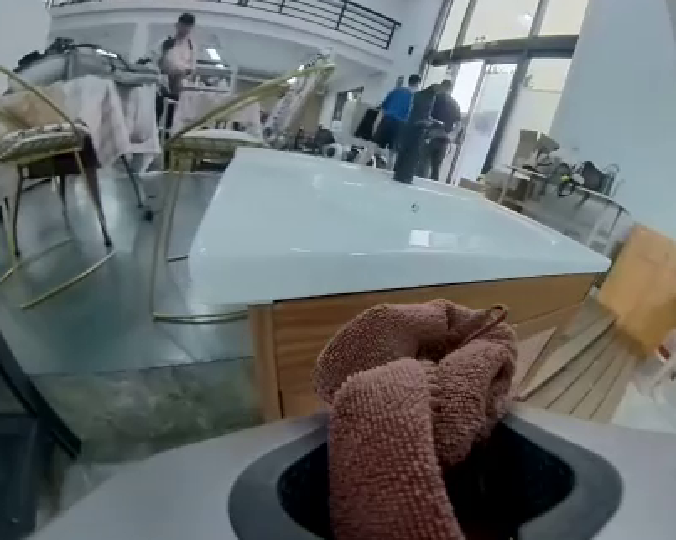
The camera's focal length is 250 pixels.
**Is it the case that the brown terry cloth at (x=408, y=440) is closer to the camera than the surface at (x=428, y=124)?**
yes

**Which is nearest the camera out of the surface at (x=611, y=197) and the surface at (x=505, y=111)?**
the surface at (x=611, y=197)

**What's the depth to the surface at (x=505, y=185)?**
2.14 m

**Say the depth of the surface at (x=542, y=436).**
0.05 m

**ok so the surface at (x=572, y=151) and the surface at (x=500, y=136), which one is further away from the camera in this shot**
the surface at (x=500, y=136)

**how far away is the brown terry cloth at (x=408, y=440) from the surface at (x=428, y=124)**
0.49 m

